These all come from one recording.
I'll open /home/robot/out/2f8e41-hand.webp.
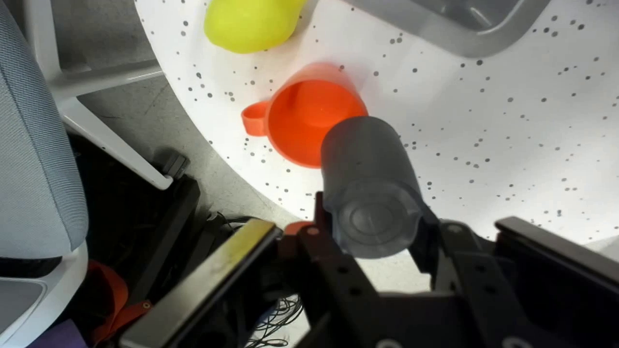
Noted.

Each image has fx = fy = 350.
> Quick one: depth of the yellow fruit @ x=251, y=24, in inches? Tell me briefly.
Somewhere near 6.9 in.
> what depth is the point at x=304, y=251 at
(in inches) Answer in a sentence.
The camera is 4.5 in from the point at x=304, y=251.
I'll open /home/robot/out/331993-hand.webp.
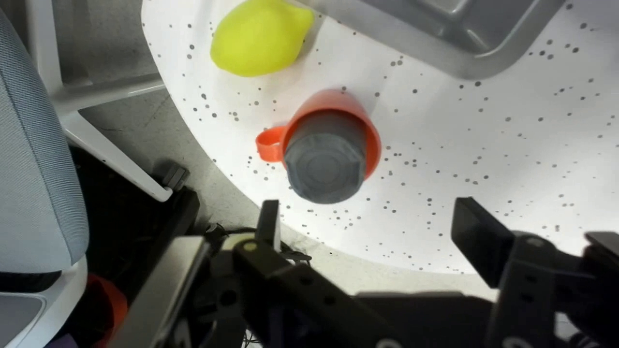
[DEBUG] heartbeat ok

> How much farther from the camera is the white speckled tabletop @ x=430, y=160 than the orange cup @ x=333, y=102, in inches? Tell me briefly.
Just about 2.2 in.
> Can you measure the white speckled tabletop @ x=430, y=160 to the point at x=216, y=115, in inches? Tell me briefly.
Around 5.9 in.
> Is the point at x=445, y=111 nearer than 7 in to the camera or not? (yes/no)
no
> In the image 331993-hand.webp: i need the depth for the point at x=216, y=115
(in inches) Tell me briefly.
Depth: 9.5 in.
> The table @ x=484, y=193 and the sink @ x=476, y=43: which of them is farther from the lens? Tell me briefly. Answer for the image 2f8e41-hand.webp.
Probably the table.
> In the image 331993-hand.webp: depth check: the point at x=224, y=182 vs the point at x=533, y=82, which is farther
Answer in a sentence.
That would be the point at x=224, y=182.
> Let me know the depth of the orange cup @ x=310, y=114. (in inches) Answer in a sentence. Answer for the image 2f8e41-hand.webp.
It's roughly 9.2 in from the lens.
